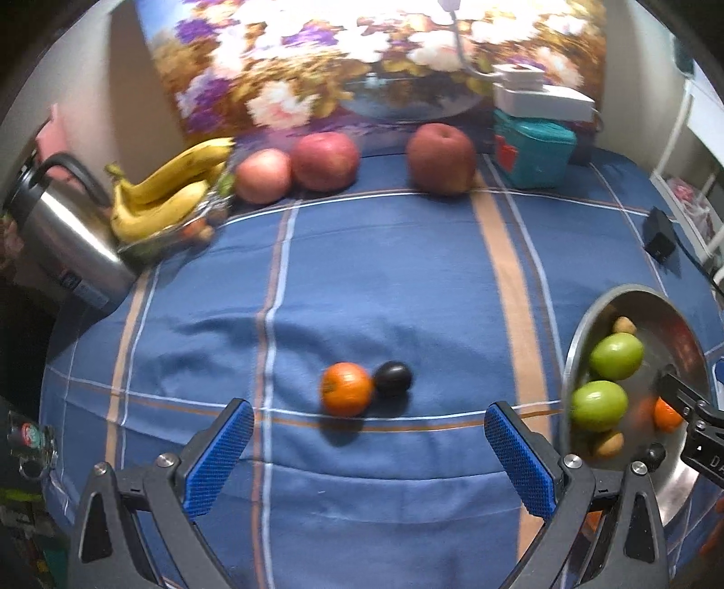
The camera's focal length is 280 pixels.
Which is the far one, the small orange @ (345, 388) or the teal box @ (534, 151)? the teal box
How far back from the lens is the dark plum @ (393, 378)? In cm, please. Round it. approximately 18 cm
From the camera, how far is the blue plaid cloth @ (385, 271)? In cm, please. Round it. approximately 24 cm
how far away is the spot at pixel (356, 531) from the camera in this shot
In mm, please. approximately 158 mm
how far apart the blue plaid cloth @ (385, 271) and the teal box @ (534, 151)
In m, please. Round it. approximately 0.21 m
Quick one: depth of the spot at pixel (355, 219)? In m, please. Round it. approximately 0.27 m
